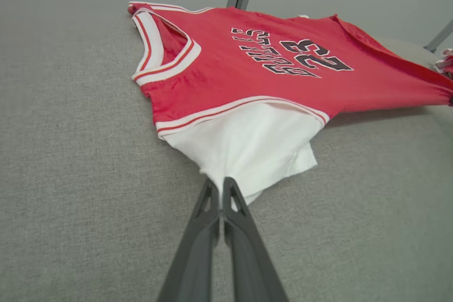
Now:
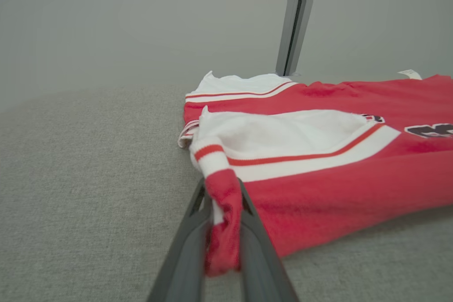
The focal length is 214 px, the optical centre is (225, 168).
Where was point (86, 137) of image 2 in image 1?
[50, 71]
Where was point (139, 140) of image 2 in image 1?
[113, 77]
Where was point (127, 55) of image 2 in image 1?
out of view
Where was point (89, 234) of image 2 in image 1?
[93, 161]
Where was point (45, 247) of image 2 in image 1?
[51, 174]
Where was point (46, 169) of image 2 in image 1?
[17, 104]
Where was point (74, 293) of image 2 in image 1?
[95, 205]
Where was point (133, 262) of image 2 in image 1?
[141, 179]
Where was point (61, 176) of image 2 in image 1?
[39, 111]
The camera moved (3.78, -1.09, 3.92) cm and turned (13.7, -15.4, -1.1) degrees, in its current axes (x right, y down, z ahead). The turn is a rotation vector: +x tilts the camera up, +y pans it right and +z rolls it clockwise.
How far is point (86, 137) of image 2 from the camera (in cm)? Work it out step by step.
Match in image 1: (50, 71)
Lens distortion: too large to triangulate
Depth ≈ 22.6 cm
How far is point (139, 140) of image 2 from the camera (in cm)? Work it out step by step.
Match in image 1: (113, 77)
Lens distortion: small
Without the rotation = (113, 77) rotated by (-13.7, 15.4, 1.1) degrees = (184, 137)
Shift in x = 184 − 139 = 45 px
Pixels from centre = 184 − 225 = -41 px
Depth = (focal length × move right − pixels from centre × move ahead) ÷ shift = (214 × 3.78 − (-41) × 3.92) ÷ 45 = (808.92 − (-160.72)) ÷ 45 = 969.64 ÷ 45 = 21.5 cm
